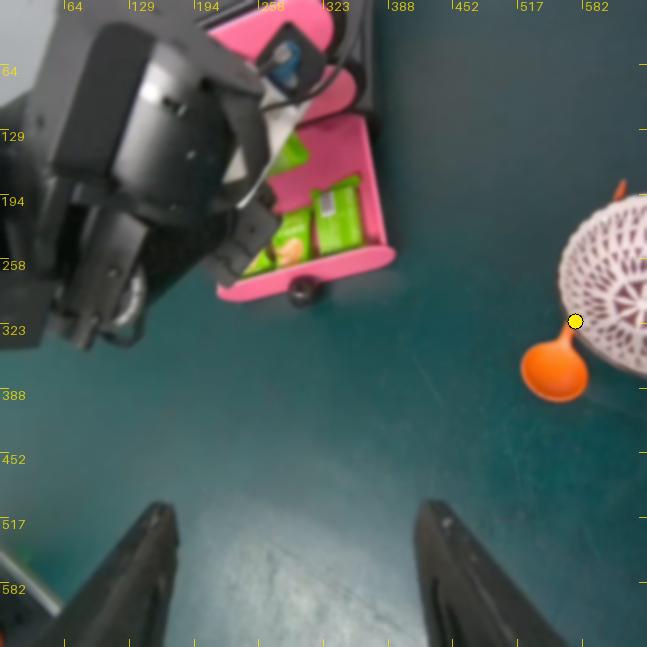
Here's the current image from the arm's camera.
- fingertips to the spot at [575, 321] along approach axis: 7.3 inches
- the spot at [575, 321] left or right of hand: Right
